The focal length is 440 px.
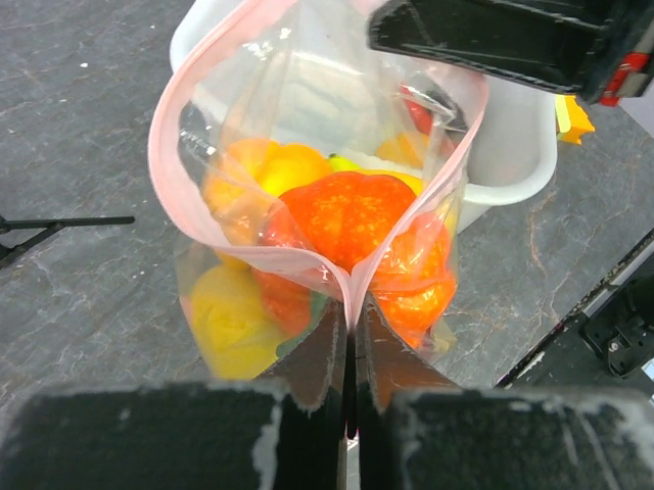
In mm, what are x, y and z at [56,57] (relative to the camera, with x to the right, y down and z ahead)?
(-302, -210, 514)

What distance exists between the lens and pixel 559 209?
54.2 centimetres

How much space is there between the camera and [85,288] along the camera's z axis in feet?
1.351

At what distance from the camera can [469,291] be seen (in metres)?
0.471

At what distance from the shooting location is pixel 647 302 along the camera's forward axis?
45.9cm

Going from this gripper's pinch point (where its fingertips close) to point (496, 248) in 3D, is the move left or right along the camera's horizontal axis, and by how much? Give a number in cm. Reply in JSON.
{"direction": "right", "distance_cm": 18.8}

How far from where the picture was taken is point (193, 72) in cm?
15.9

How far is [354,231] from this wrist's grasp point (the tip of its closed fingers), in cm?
2.6

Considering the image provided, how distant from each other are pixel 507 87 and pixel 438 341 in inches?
11.65

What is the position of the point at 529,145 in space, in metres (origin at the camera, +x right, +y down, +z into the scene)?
(0.197, -0.097, 0.415)

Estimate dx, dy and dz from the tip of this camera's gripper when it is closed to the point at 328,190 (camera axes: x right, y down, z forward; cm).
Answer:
(-0.8, -4.0, 1.8)

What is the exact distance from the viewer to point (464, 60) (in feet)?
0.527

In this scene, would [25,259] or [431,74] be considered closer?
[431,74]

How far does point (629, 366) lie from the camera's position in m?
0.452

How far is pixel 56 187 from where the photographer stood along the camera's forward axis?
1.471ft

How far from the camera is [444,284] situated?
0.542 feet

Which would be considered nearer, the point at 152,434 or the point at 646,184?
the point at 152,434

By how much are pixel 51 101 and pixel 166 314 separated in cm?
27.3

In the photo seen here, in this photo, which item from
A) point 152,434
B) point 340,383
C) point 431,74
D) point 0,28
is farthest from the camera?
point 0,28

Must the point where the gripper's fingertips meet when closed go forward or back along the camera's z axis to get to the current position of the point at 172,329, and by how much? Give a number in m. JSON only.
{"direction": "forward", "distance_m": 0.259}

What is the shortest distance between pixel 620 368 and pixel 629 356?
1.9cm

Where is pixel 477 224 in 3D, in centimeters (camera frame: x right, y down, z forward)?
(17.9, -2.5, 51.1)

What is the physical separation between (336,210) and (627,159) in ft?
2.061

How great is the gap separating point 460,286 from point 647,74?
34.7 cm

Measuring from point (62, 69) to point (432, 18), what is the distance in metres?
0.498

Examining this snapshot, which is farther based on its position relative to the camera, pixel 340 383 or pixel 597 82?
pixel 597 82

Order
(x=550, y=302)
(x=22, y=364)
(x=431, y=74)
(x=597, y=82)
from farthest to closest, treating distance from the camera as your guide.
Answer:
1. (x=550, y=302)
2. (x=22, y=364)
3. (x=431, y=74)
4. (x=597, y=82)
